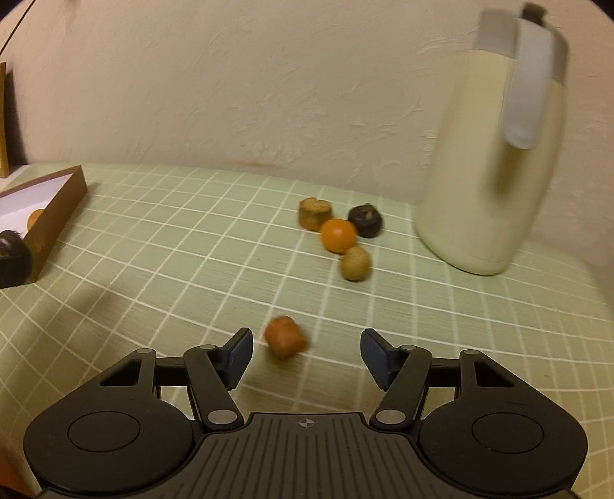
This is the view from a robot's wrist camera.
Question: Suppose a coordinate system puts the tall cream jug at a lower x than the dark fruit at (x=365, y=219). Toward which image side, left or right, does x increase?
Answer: Left

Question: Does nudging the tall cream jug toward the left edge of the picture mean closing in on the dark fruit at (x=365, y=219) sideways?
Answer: Yes

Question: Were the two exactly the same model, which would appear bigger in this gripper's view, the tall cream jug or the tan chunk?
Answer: The tall cream jug

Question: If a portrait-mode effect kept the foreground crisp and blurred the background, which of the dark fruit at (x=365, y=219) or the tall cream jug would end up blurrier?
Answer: The dark fruit

